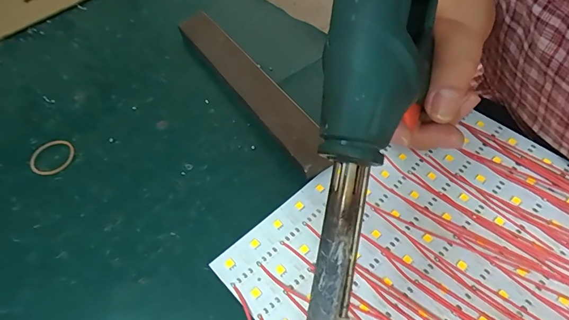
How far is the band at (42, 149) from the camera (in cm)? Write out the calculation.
Edge pixels: (30, 168), (74, 147)
Physical size: about 3.7 cm
Size in pixels = sqrt((74 - 30)^2 + (168 - 147)^2) = 49 px
Focal length: about 380 px
Distance = focal length * physical size / size in pixels = 380 * 3.7 / 49 = 28.7 cm
